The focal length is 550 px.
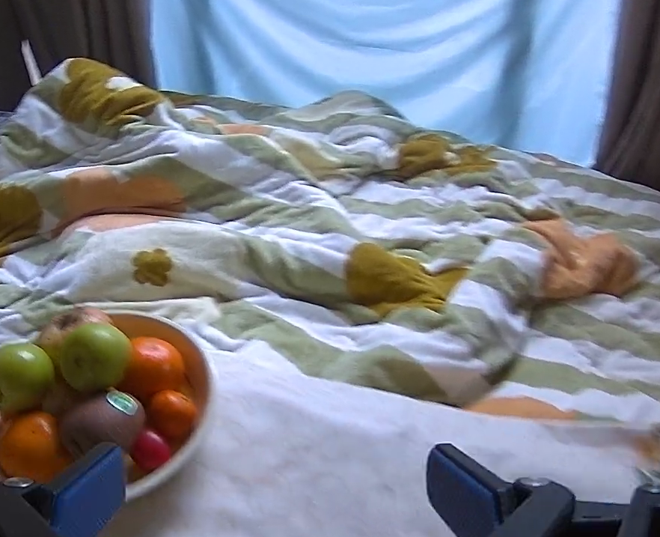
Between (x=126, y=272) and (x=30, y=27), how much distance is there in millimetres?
1123

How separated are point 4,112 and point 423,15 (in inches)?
45.04

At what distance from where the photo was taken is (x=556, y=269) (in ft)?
2.774

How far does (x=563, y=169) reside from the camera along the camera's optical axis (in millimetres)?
1202

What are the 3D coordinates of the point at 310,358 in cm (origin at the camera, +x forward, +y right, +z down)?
(70.4, -2.5, 11.4)

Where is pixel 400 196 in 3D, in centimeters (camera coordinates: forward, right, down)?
(107.2, 13.7, -14.0)

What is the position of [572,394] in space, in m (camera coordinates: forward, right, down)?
(0.659, 0.316, 0.154)

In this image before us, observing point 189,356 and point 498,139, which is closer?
point 189,356

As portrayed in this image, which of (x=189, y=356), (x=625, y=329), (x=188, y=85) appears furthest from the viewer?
(x=188, y=85)

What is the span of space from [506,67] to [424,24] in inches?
9.55

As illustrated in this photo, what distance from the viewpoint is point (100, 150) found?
3.383 feet

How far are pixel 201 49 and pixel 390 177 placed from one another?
80.2 centimetres

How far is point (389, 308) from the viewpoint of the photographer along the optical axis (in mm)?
771

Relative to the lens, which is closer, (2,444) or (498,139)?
(2,444)

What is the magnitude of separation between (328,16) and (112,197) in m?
0.832

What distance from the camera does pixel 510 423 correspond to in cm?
43.1

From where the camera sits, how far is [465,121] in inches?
58.41

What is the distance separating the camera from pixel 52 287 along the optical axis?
0.799 metres

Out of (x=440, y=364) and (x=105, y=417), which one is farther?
(x=440, y=364)

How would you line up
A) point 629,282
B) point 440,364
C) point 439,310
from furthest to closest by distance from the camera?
point 629,282, point 439,310, point 440,364

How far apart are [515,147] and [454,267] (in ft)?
2.535

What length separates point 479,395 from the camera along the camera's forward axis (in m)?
0.666

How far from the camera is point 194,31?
1528mm
